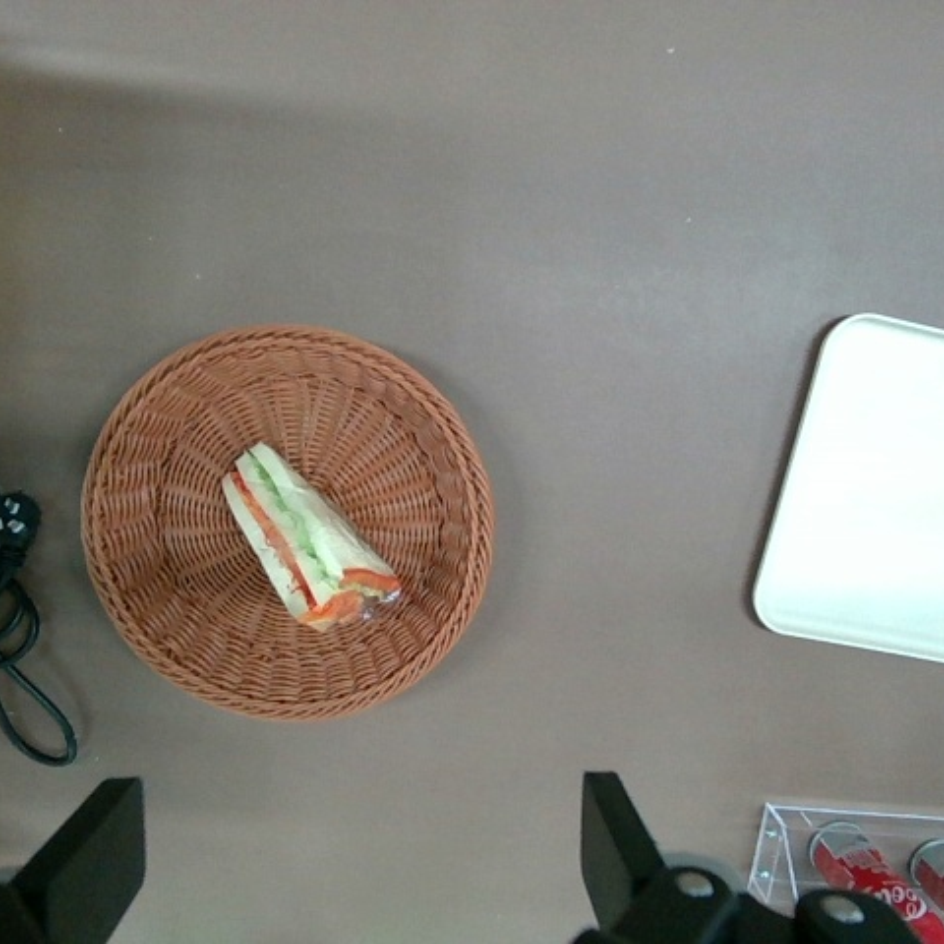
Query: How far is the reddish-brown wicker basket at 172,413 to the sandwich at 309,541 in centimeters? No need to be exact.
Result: 15 centimeters
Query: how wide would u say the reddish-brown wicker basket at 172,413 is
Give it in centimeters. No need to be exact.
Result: 29 centimeters
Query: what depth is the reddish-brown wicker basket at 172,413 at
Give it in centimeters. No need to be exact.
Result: 55 centimeters
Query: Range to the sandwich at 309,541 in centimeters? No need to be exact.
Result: 50 centimeters
